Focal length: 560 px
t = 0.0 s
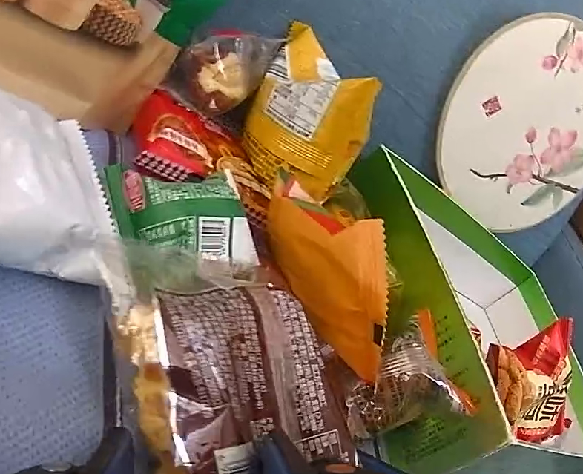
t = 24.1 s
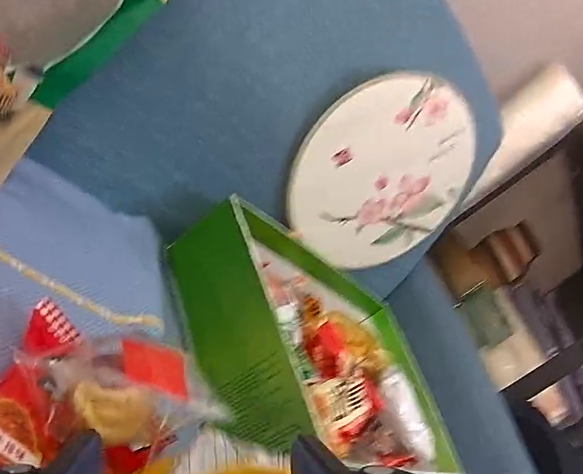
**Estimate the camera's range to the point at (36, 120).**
About 28.0 centimeters

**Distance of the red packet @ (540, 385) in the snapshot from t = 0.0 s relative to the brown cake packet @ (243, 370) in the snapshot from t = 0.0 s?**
About 23.0 centimeters

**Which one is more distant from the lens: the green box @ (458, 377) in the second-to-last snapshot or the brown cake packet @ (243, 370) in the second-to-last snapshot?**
The green box

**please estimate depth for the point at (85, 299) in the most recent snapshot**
About 28.5 centimeters

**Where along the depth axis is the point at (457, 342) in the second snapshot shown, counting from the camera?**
About 57.3 centimeters

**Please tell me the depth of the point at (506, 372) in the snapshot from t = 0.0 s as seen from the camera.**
About 29.7 centimeters

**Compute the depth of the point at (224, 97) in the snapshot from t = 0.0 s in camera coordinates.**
About 27.4 centimeters

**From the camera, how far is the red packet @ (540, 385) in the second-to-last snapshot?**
About 30.3 centimeters

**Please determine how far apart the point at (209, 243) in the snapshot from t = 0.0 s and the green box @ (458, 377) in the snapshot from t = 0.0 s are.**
About 14.3 centimeters

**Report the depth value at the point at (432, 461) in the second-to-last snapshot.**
About 25.1 centimeters

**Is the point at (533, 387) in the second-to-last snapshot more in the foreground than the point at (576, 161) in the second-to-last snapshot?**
Yep

